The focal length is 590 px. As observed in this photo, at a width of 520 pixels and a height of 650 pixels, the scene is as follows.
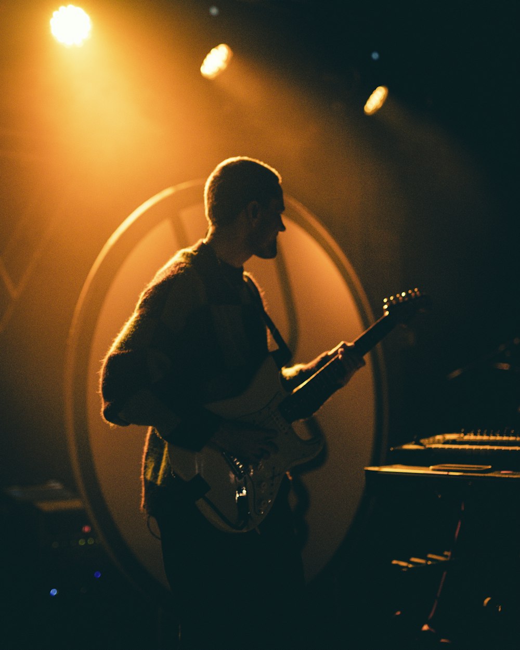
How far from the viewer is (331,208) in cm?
395

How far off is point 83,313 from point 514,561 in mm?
2018

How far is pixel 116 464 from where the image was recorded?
8.96 feet

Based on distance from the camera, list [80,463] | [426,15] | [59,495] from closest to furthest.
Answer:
1. [80,463]
2. [59,495]
3. [426,15]

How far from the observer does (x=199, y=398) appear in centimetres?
188

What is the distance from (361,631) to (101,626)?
1364 mm

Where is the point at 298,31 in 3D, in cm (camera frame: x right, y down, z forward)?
(24, -182, 369)

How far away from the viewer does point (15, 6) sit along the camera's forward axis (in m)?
2.95

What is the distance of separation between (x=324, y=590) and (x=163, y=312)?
2068 millimetres

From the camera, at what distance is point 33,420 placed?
321 centimetres

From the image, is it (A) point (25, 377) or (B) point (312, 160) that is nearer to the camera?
(A) point (25, 377)

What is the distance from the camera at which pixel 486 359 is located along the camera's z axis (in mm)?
2971

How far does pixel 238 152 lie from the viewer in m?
3.69

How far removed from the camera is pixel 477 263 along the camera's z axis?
154 inches

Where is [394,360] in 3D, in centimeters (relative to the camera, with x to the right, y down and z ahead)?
(90, 24, 396)

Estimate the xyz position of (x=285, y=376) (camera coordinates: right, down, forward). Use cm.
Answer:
(10, 20, 229)

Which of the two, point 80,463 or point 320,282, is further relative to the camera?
point 320,282

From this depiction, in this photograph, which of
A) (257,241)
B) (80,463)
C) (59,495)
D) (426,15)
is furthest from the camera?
(426,15)

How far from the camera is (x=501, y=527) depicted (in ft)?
7.40

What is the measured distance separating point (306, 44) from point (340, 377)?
8.27ft

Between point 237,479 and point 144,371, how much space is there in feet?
1.47

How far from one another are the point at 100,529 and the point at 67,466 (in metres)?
0.75

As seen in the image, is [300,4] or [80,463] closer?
[80,463]
